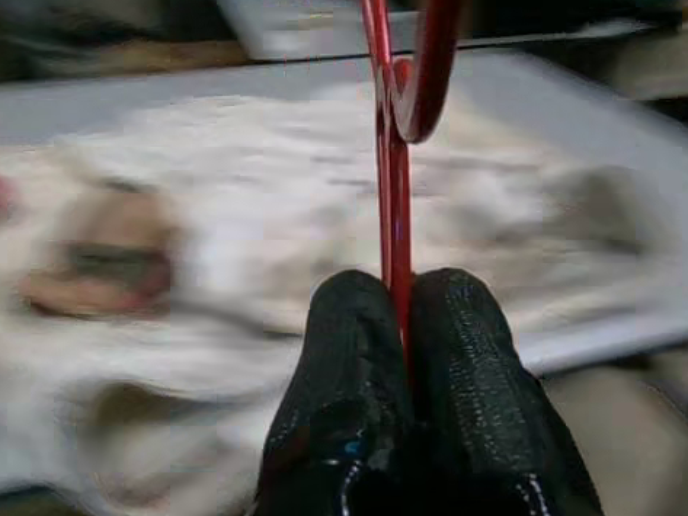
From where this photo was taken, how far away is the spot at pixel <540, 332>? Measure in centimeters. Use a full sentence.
The spot at pixel <540, 332> has a depth from the camera of 36.0 cm.
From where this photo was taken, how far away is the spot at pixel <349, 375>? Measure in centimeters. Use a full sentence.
The spot at pixel <349, 375> has a depth from the camera of 6.5 cm.
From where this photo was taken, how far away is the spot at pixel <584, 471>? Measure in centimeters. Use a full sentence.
The spot at pixel <584, 471> has a depth from the camera of 6.2 cm.
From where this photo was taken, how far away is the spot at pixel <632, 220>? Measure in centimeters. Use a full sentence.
The spot at pixel <632, 220> has a depth from the camera of 38.5 cm.
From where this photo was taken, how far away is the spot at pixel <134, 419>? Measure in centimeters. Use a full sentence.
The spot at pixel <134, 419> has a depth from the camera of 27.9 cm.
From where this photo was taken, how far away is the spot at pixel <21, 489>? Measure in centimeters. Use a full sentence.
The spot at pixel <21, 489> has a depth from the camera of 26.7 cm.
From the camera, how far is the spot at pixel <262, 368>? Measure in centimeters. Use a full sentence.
The distance between the lens and the spot at pixel <262, 368> is 31.6 cm.
